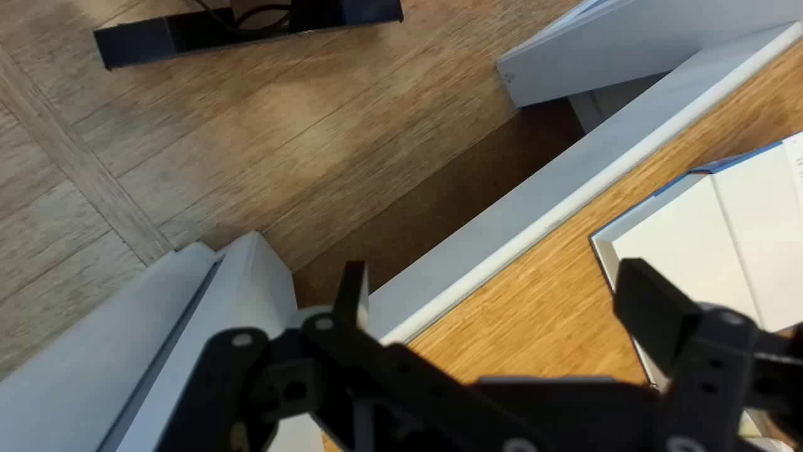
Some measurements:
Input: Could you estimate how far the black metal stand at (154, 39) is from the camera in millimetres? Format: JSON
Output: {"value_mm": 937}
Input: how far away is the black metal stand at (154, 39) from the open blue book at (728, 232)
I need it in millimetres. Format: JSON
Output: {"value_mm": 1049}
